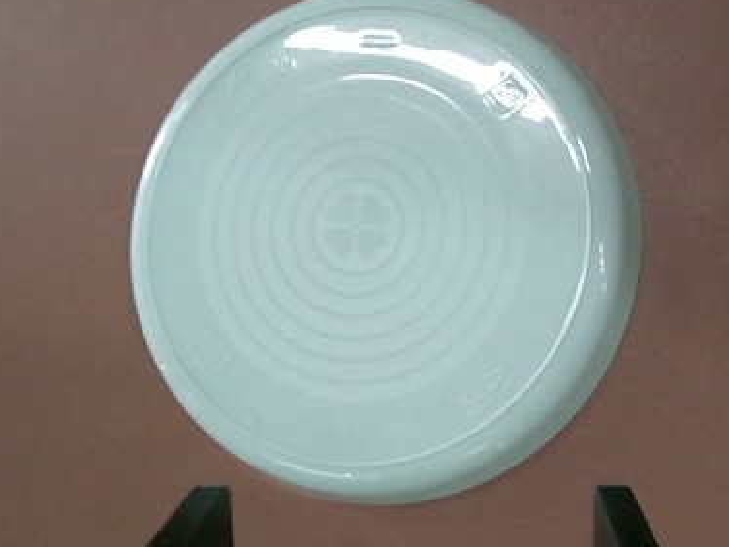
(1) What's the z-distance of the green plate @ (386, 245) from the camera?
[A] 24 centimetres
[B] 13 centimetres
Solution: A
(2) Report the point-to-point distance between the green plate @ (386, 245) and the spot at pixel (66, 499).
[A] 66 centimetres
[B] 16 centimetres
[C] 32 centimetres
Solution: B
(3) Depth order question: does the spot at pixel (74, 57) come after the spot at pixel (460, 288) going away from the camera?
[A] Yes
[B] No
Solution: A
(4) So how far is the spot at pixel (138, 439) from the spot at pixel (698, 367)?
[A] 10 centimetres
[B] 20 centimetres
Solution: B
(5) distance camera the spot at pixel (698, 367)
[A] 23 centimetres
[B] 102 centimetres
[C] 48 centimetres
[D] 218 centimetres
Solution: A
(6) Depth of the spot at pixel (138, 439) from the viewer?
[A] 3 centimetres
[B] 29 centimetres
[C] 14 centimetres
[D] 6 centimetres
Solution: B
